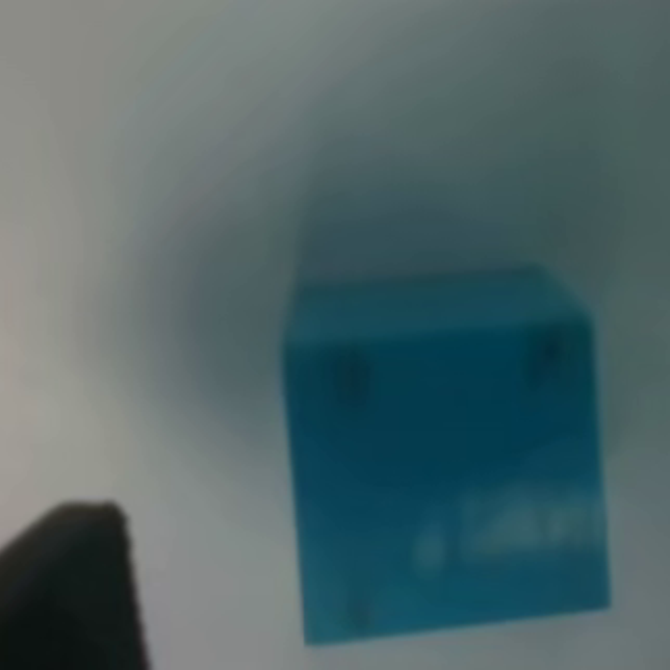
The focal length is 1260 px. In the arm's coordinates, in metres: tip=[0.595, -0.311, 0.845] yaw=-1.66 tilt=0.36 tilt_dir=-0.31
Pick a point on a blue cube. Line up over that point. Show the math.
Blue cube: at (442, 394)
Where the gripper would land: (490, 452)
Offset right in the picture ≈ -0.006 m
Offset up in the picture ≈ 0.008 m
Picture right, in the arm's axes = (cos(yaw), sin(yaw)) = (cos(-1.66), sin(-1.66)) = (-0.089, -0.996)
Picture up, in the arm's axes = (-sin(yaw), cos(yaw)) = (0.996, -0.089)
Move = offset right × picture right + offset up × picture up = -0.006 × (-0.089, -0.996) + 0.008 × (0.996, -0.089) = (0.009, 0.005) m
Target = tip + move = (0.595, -0.311) + (0.009, 0.005) = (0.604, -0.306) m
Length of the move = √(0.009² + 0.005²) = 0.010 m
Lined up to begin with (within 0.02 m)? 0.010 < 0.02, so yes
